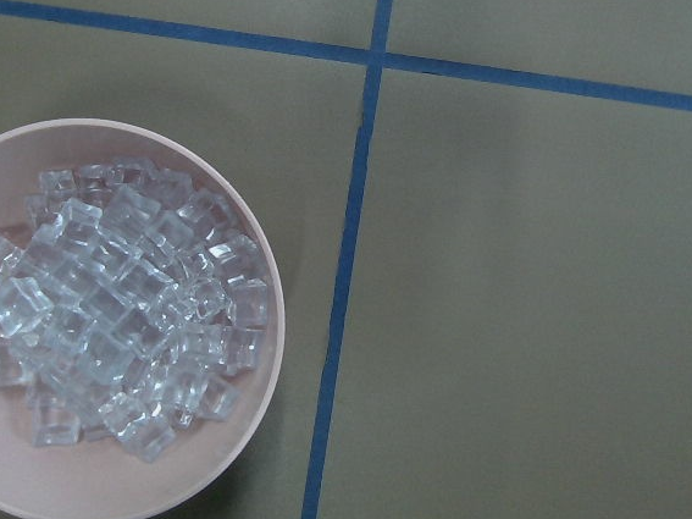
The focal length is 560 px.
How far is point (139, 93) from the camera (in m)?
0.373
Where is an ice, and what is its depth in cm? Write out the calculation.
Location: (3, 370)
Opposite edges: (6, 341), (6, 386)
Span in pixels = 386 - 341 = 45 px
Actual span ~ 2.6 cm
Distance = focal length * actual span / span in pixels = 560 * 2.6 / 45 = 32.4 cm
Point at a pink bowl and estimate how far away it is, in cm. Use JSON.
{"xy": [89, 484], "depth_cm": 31.1}
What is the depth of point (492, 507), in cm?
37.2
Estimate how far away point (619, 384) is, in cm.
37.1
